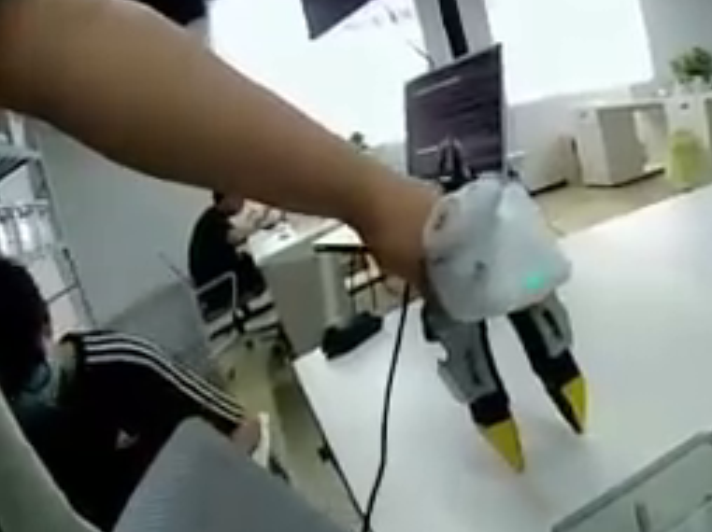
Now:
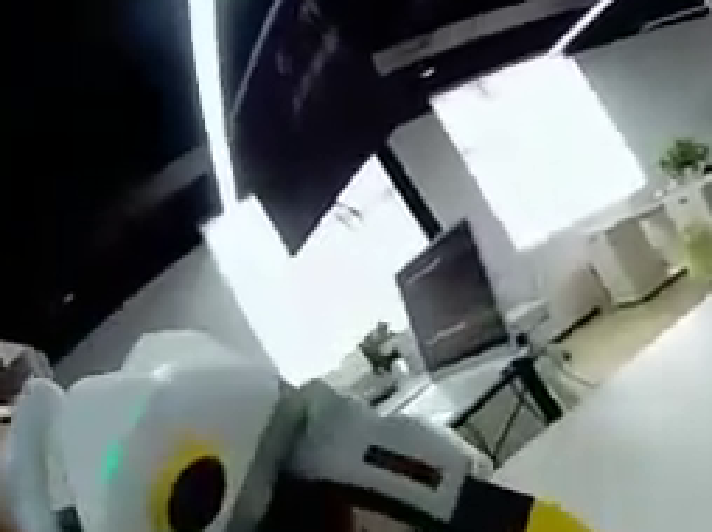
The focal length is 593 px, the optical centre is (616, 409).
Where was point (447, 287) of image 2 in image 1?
[451, 106]
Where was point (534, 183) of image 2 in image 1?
[546, 44]
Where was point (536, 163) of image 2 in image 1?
[554, 26]
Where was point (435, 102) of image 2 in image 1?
out of view
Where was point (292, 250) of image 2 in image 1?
[313, 34]
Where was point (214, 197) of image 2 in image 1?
out of view
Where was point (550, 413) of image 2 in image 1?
hidden
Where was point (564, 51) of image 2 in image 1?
out of view
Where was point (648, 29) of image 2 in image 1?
out of view
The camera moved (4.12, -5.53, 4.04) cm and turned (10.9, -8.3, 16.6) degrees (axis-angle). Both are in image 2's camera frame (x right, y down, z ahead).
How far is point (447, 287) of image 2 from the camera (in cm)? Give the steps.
Same point in image 1: (451, 106)
Lens distortion: too large to triangulate
Depth by eye ≈ 102.3 cm
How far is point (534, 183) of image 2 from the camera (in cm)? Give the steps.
Same point in image 1: (546, 44)
Lens distortion: too large to triangulate
Depth by eye ≈ 502.1 cm
